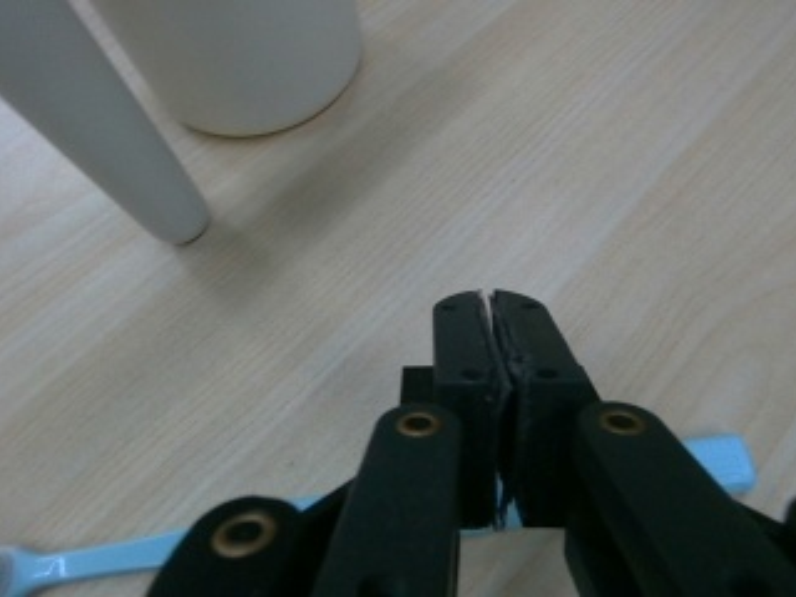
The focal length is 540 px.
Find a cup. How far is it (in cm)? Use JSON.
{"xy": [247, 63], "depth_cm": 14.0}
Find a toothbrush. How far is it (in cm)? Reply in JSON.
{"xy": [6, 570], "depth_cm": 11.7}
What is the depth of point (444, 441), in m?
0.066
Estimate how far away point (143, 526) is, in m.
0.122
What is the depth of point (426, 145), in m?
0.163
